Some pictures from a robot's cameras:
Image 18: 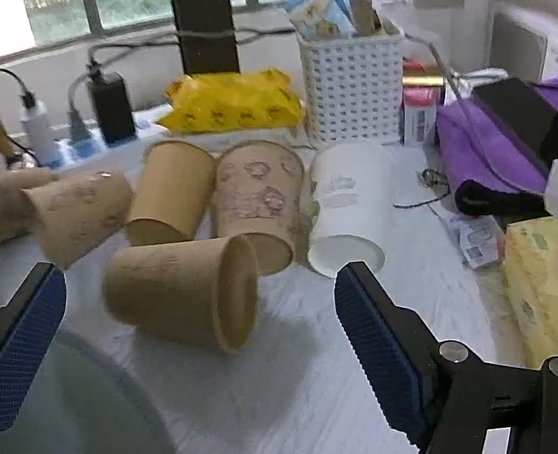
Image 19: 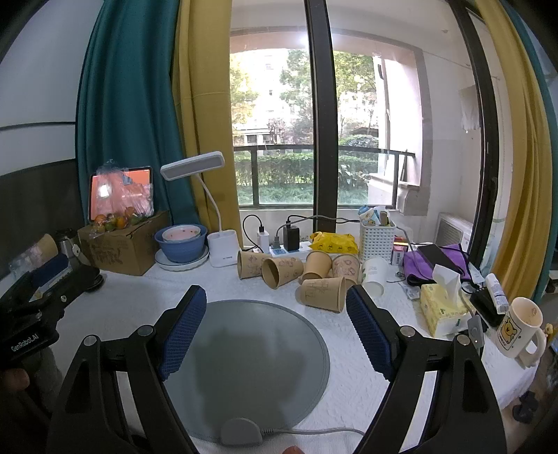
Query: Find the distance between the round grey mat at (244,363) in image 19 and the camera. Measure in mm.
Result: The round grey mat at (244,363) in image 19 sits about 286 mm away.
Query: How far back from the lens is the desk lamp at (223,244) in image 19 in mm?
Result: Around 621 mm.
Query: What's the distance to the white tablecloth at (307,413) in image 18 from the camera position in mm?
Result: Roughly 220 mm.
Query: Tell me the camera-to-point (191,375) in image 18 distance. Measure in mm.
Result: The depth is 241 mm.
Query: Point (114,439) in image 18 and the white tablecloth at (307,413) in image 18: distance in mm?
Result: That's roughly 109 mm.
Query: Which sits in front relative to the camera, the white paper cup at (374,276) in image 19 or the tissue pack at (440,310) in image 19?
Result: Closer: the tissue pack
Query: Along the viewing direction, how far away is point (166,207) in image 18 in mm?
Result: Point (166,207) in image 18 sits about 289 mm away.
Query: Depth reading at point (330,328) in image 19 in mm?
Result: 354 mm or so.
